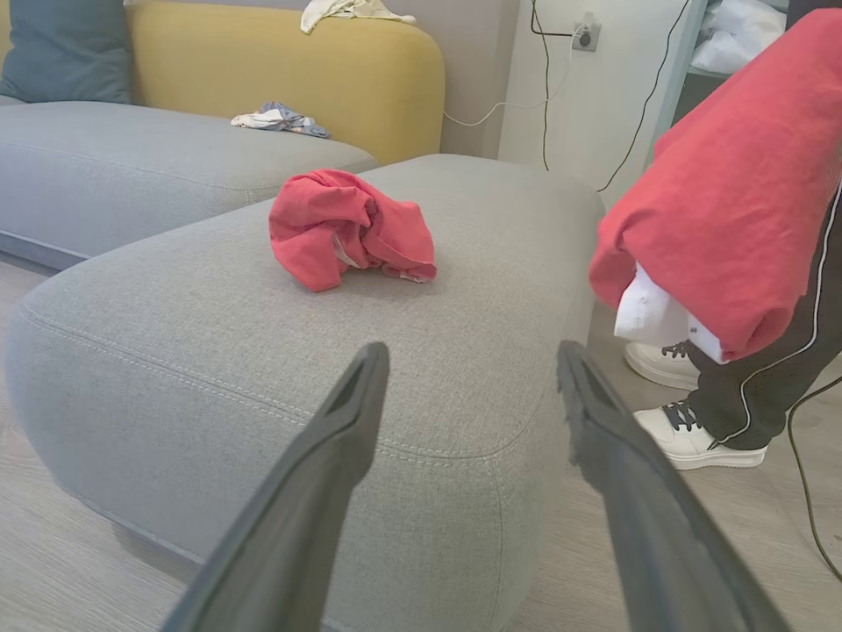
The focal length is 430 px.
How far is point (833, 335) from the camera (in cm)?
59.2
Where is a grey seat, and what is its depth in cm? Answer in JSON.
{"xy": [177, 352], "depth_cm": 34.6}
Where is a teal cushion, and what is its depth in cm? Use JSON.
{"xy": [68, 55], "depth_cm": 123.9}
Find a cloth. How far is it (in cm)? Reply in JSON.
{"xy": [341, 229], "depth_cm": 39.4}
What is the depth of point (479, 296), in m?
0.454
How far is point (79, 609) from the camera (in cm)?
45.6
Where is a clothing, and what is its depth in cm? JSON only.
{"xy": [751, 389], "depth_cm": 70.2}
